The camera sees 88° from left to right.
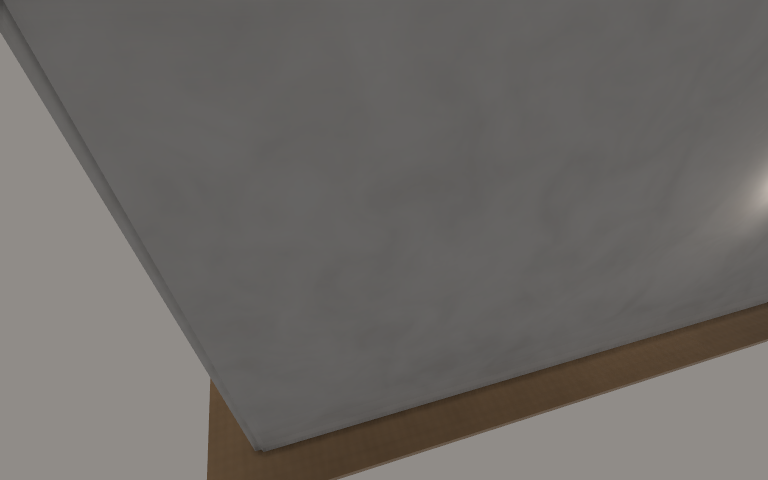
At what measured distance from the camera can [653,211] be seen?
209.4 cm

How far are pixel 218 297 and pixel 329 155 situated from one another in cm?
76.3

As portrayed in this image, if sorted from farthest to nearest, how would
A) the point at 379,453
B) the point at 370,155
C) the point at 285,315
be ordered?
the point at 379,453 > the point at 285,315 > the point at 370,155

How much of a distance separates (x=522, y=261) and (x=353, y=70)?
132.7 centimetres

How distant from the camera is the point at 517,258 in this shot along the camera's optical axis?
2.027m

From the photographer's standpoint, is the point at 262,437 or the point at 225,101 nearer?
the point at 225,101

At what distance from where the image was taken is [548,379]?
2961mm

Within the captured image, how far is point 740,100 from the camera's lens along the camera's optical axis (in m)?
1.738

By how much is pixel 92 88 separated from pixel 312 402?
1940 mm

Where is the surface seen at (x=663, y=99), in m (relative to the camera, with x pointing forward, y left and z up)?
(1.610, -1.120, 0.563)

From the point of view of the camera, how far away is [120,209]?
1.290 meters

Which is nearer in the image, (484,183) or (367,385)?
(484,183)

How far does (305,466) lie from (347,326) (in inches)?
47.13

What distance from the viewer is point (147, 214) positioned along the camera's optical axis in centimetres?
130.6

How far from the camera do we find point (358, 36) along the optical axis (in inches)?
44.66

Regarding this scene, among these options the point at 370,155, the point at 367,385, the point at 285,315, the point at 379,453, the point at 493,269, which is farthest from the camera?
the point at 379,453

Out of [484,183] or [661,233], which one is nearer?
[484,183]

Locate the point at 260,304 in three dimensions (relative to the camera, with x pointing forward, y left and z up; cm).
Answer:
(172.3, 53.0, -27.7)

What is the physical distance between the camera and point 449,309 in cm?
215.3

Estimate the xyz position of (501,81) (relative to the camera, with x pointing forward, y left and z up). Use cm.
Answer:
(135.3, -39.6, 53.4)

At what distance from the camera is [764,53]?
1.602 metres

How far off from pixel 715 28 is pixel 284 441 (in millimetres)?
3008

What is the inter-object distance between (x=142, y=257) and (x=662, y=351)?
3.549 meters
